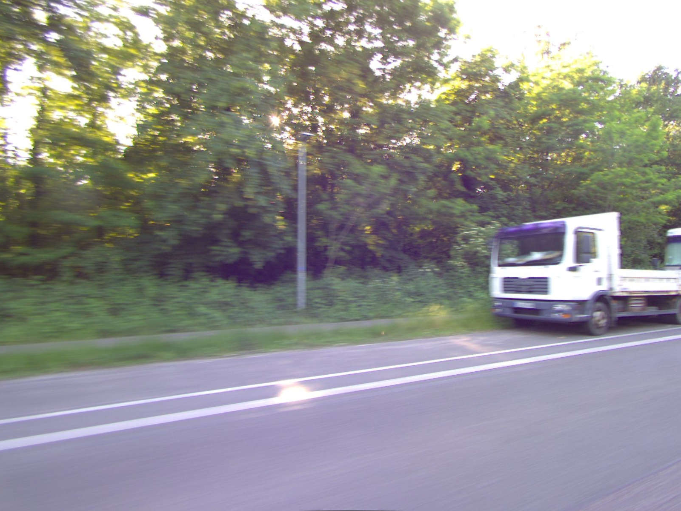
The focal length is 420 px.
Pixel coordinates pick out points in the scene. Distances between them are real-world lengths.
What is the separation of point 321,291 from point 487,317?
5208 millimetres

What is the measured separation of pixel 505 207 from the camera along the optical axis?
2304cm

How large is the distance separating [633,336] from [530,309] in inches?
84.2

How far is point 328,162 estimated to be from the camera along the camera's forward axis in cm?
1427

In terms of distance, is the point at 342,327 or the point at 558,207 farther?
the point at 558,207

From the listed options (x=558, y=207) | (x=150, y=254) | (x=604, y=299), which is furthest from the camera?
(x=558, y=207)

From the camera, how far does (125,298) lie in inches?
451

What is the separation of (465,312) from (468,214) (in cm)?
967

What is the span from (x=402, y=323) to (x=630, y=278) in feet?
18.8

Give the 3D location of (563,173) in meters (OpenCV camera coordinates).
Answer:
(15.52, -5.49, 28.68)

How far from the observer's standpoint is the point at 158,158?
537 inches

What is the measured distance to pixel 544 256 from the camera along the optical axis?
9.63m

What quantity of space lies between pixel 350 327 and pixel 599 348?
4.91 meters

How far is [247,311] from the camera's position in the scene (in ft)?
38.4

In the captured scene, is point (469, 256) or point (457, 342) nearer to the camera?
point (457, 342)

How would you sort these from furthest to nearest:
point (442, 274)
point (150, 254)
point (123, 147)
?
point (442, 274) → point (123, 147) → point (150, 254)

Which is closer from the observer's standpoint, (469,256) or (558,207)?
(469,256)

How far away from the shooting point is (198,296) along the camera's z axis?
39.2 feet

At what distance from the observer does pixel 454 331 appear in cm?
970

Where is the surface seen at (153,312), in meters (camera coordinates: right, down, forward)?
(-4.87, 1.44, 11.09)

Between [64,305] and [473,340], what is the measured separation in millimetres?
9557

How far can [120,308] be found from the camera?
11140mm

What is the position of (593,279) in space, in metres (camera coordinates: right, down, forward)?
(5.87, 0.52, 9.54)
